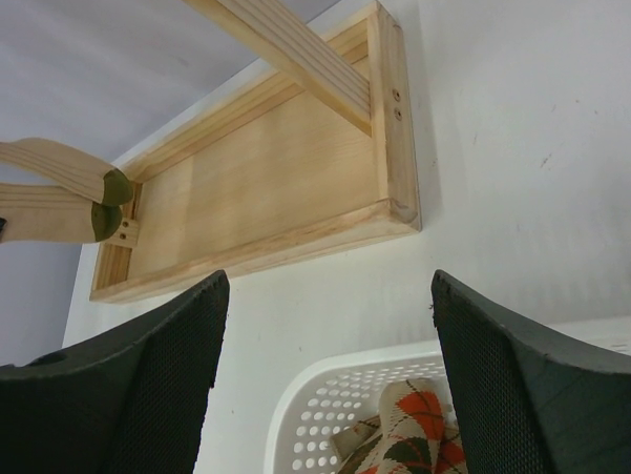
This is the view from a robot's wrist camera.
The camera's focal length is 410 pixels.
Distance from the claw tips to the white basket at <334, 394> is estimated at 20.3 centimeters.
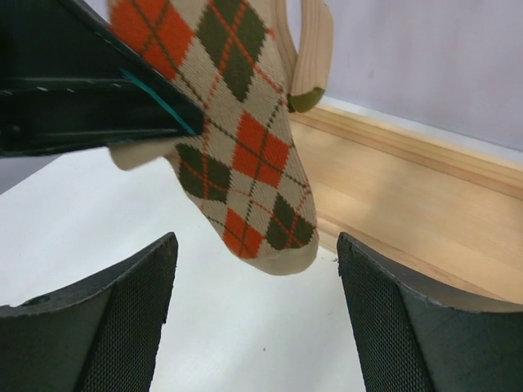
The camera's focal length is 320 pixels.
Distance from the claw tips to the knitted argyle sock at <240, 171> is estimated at 4.7 centimeters.
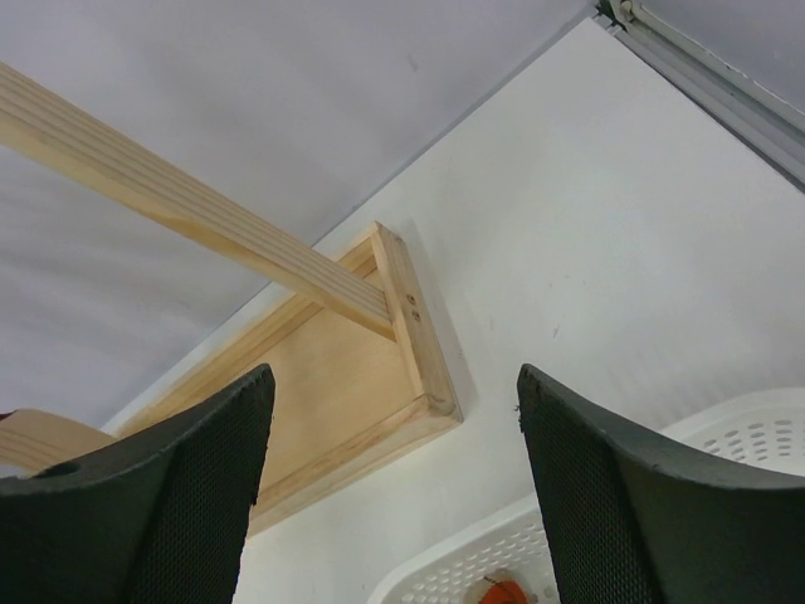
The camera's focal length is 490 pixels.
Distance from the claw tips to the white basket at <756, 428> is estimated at 22.0 centimeters.
